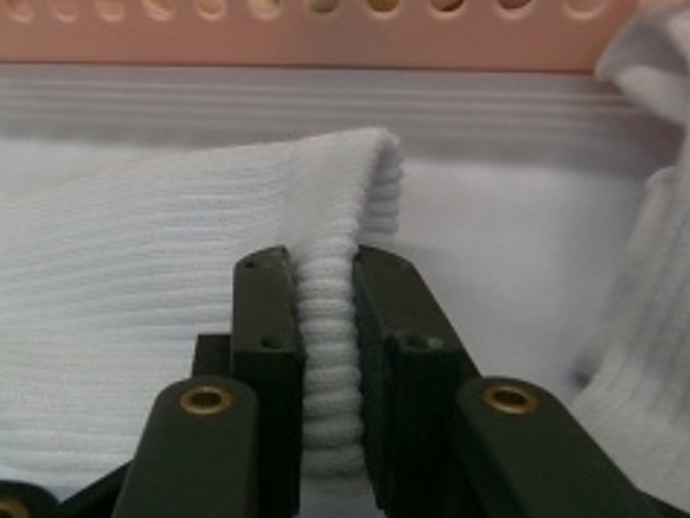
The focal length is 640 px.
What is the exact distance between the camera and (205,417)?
0.209ft

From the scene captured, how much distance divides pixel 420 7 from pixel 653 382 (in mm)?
104

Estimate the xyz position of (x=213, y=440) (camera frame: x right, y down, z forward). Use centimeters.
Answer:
(-1.3, 1.8, 6.1)

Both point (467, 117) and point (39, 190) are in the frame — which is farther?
point (467, 117)

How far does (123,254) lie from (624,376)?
83 millimetres

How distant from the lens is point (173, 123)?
0.555ft

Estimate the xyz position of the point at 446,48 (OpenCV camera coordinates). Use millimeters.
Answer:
(25, -53, 163)

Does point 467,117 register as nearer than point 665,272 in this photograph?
No

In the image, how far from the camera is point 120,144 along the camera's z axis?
166 millimetres

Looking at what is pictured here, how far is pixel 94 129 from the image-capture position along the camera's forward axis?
17.1 centimetres

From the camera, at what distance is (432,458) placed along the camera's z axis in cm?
7.5

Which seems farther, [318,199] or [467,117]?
[467,117]

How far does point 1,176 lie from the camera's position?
0.164m

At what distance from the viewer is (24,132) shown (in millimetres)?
174

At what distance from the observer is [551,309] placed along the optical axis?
12.7cm

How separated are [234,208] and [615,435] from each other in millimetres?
68

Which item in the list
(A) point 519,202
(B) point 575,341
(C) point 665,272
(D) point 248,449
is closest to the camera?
(D) point 248,449

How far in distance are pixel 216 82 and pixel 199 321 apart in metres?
0.096

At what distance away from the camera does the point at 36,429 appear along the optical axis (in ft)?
0.300

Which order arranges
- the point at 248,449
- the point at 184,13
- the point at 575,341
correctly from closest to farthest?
the point at 248,449, the point at 575,341, the point at 184,13

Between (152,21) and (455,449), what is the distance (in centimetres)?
14.6

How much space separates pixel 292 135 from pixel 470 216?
0.050 m

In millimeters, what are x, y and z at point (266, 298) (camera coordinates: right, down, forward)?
(-11, 5, 84)
